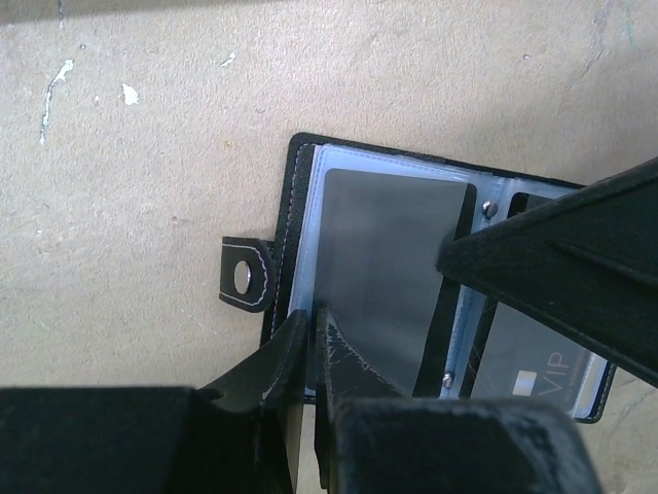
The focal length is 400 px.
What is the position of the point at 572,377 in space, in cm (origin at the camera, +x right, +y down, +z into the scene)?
(9.9, 5.3, 16.5)

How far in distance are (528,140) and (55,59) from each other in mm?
179

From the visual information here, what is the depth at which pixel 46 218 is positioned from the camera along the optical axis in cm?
13.9

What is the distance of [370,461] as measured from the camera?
1.15 inches

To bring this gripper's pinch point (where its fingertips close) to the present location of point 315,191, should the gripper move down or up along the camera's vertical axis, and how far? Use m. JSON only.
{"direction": "up", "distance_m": 0.046}

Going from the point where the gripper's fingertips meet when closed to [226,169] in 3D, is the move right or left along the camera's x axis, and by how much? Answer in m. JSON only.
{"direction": "left", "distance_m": 0.031}

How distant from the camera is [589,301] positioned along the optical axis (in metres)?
0.11

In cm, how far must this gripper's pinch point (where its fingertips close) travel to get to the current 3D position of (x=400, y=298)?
3.4

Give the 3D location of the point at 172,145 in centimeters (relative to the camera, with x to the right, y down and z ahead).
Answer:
(-5.8, -3.8, 14.3)

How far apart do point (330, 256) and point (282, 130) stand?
0.165 feet

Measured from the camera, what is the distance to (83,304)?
0.14 metres

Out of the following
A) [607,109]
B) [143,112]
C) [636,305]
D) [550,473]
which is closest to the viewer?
[550,473]

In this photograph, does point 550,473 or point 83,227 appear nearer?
point 550,473

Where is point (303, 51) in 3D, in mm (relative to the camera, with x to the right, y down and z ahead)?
(-11, -73, 147)

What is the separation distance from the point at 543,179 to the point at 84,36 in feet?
0.59

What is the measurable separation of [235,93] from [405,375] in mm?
124

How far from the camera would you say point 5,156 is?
0.14 meters

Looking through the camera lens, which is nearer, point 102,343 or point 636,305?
point 636,305

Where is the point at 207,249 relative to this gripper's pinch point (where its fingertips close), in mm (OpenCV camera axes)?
(-39, -25, 1)

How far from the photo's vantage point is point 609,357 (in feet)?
0.35

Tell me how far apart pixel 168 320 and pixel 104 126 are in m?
0.07

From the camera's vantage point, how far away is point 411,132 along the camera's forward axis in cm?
15.6

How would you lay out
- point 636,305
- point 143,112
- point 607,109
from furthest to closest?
point 607,109 → point 143,112 → point 636,305

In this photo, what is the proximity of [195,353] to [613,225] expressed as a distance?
0.14 metres

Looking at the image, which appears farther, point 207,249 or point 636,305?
point 207,249

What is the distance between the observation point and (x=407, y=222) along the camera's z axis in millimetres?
148

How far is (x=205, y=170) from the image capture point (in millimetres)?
146
